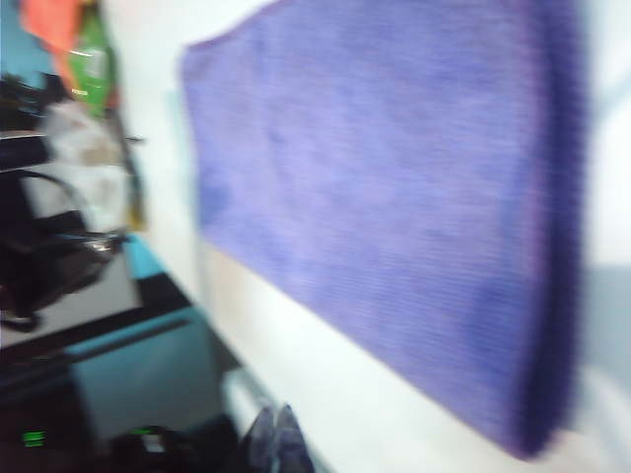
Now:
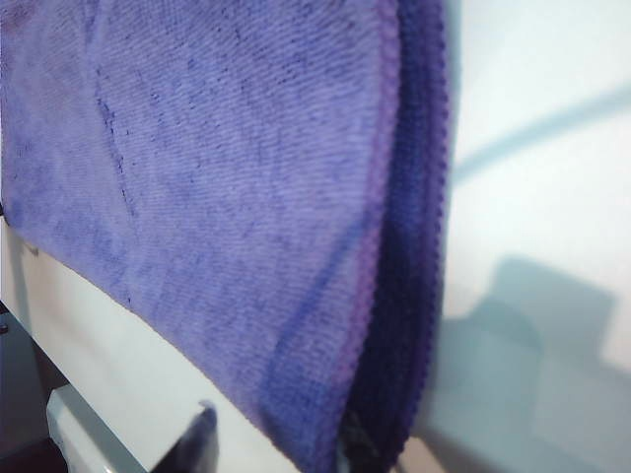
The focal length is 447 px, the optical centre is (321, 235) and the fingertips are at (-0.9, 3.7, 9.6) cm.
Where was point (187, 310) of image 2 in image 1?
[352, 299]
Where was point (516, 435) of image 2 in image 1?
out of view
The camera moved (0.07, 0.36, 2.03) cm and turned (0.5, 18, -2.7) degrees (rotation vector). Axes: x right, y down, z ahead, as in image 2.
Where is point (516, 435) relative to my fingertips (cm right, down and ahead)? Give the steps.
In image 1: out of view, so can't triangulate
Depth by eye ≈ 9.9 cm
Right of the camera = (x - centre x) × depth / focal length = (516 - 321) × 9.9 / 447 = 4.3 cm
Down from the camera = (y - centre y) × depth / focal length = (435 - 235) × 9.9 / 447 = 4.4 cm
From the fingertips = (right, down, depth) - fingertips = (4.3, 4.4, 9.9) - (-0.9, 3.7, 9.6) = (5.2, 0.7, 0.3) cm
If I closed now, would that point be between the fingertips? no
